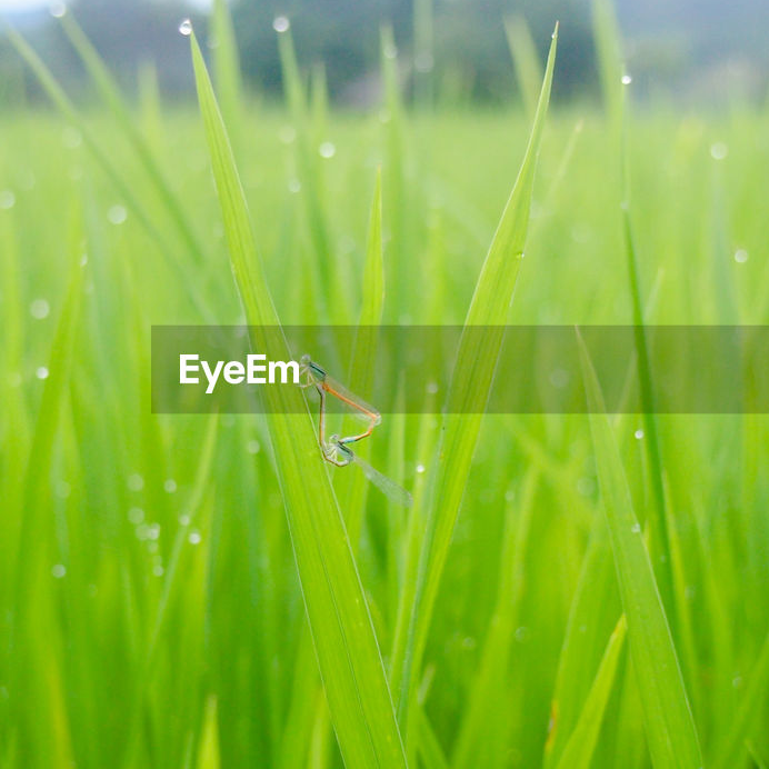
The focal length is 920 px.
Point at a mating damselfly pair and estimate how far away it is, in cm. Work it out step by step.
Location: (345, 443)
Opposite edges: (302, 355), (401, 505)
Size in pixels = sqrt((401 - 302)^2 + (505 - 355)^2) = 180 px
Actual size: about 3.2 cm
Depth = focal length * actual size / size in pixels = 920 * 3.2 / 180 = 16.4 cm
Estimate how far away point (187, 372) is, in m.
0.246
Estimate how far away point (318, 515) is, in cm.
12.1
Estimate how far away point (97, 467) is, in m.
0.198
